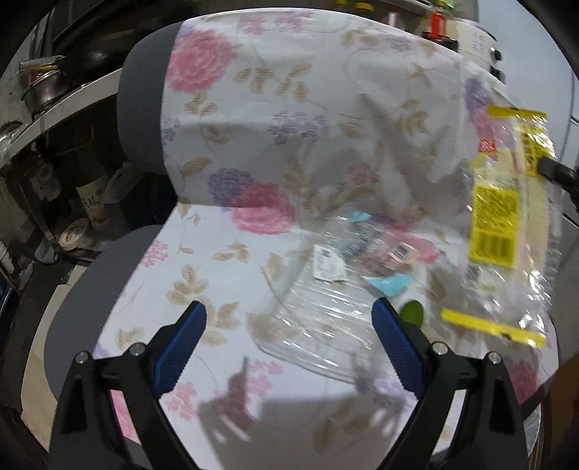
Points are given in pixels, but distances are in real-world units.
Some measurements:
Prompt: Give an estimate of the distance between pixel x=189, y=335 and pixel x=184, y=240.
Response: ~25.7 centimetres

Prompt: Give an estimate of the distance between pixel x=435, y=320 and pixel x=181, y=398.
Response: ~28.8 centimetres

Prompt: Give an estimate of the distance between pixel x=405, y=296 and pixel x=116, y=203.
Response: ~87.1 centimetres

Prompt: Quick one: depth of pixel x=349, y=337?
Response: ~20.3 centimetres

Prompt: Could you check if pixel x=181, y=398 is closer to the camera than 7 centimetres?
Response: no

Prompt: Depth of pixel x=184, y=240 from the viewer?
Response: ~31.4 centimetres

